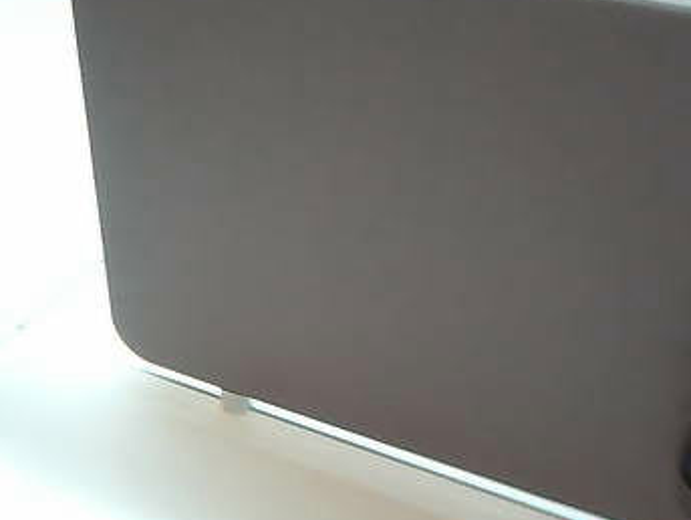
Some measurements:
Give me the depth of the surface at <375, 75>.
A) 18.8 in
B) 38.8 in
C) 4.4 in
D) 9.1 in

A

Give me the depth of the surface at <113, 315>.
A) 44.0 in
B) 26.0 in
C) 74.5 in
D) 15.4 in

B

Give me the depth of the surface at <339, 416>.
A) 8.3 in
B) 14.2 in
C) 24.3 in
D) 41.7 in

C

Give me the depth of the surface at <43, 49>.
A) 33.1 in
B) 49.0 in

B

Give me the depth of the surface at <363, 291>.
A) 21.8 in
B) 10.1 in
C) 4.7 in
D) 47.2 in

A

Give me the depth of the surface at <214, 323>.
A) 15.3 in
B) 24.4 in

B

